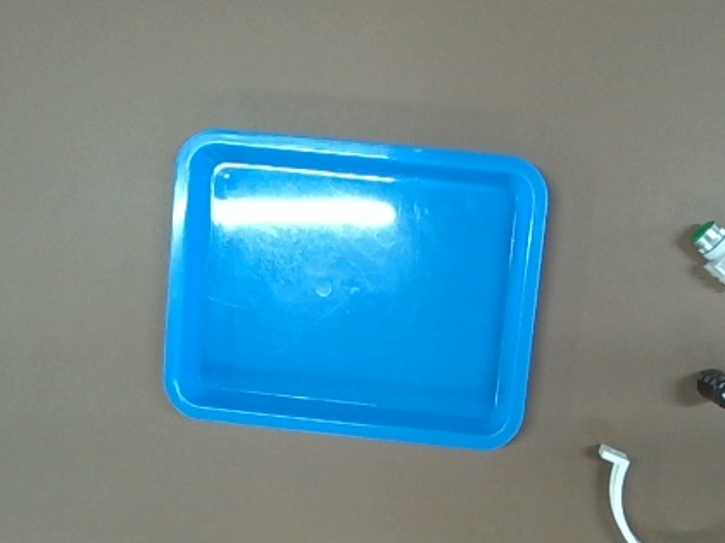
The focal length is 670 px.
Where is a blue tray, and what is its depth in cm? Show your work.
Pixel: (356, 280)
Edges: (169, 271), (535, 306)
Span in the image = sqrt((535 - 169)^2 + (306 - 271)^2) = 368 px
Actual span ≈ 33.2 cm
Distance = focal length * actual span / span in the image = 670 * 33.2 / 368 = 60.4 cm
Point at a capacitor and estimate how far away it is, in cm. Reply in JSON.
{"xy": [724, 388], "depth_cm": 57.5}
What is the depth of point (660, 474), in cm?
63.6
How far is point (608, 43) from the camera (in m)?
0.60
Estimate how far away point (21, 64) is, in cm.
61.8
